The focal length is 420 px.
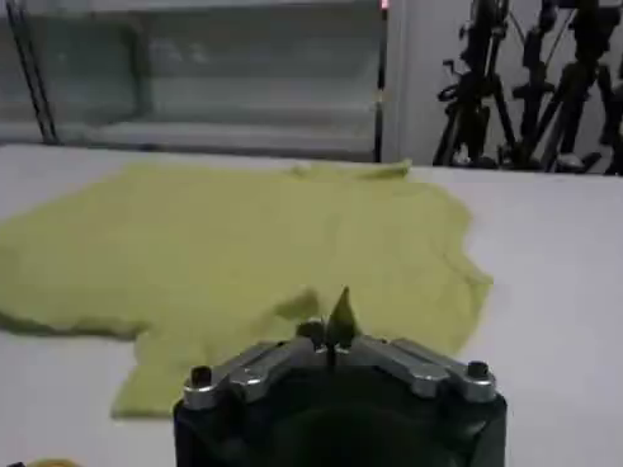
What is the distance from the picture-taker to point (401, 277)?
36.5cm

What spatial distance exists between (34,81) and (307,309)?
4.083 feet

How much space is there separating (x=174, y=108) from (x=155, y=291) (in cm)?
141.7

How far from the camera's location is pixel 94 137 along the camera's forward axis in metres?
1.322

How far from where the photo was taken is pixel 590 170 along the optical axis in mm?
1200

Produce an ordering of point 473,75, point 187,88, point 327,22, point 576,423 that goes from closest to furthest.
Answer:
1. point 576,423
2. point 473,75
3. point 327,22
4. point 187,88

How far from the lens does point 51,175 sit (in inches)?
25.70

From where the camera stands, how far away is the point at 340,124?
4.152ft

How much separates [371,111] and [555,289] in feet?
3.846

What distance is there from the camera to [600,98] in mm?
1138

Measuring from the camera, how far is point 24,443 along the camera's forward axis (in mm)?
232

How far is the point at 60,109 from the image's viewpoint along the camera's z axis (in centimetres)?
124.4

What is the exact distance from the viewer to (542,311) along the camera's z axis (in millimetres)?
323

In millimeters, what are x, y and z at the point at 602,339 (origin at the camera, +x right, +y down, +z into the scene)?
(208, 76, 294)

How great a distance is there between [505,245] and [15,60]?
1.986 meters

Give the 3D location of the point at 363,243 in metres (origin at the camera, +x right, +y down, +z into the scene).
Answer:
(0.053, 0.010, 0.427)

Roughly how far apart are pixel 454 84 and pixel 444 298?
1.157m

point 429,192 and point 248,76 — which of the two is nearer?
point 429,192

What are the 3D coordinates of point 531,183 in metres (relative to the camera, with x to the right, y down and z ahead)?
(0.303, -0.069, 0.575)

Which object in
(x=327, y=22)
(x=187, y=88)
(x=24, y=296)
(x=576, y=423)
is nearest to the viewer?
(x=576, y=423)

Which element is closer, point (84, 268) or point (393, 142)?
point (84, 268)

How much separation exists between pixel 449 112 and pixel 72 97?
1116mm
